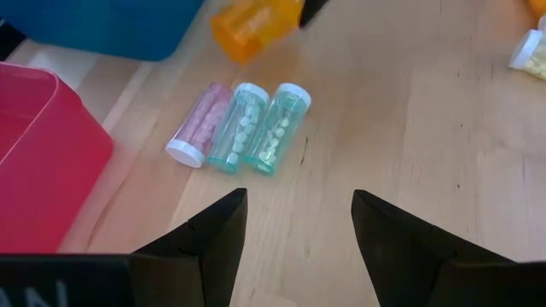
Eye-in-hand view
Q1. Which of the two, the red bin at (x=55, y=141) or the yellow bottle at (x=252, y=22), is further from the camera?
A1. the yellow bottle

